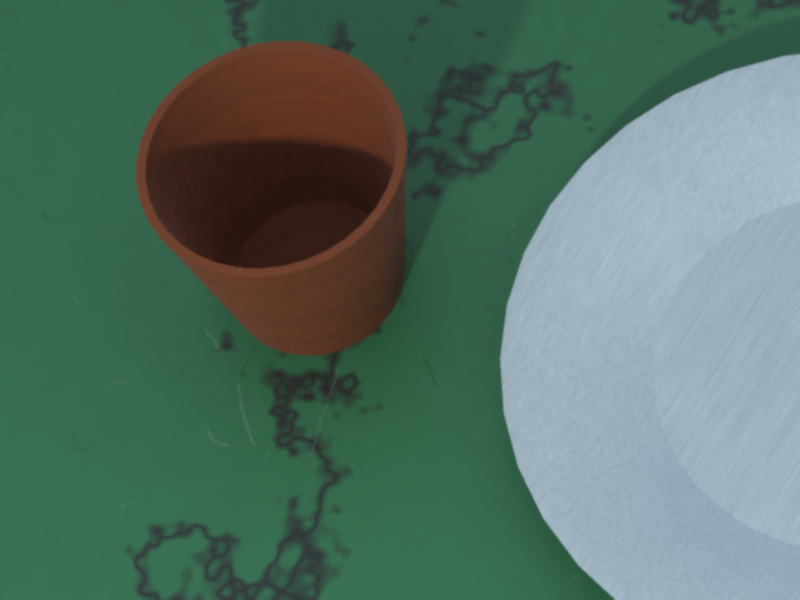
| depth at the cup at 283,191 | 872 mm |
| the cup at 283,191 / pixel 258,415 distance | 78 mm |
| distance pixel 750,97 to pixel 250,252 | 173 mm |
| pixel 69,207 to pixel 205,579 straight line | 150 mm |
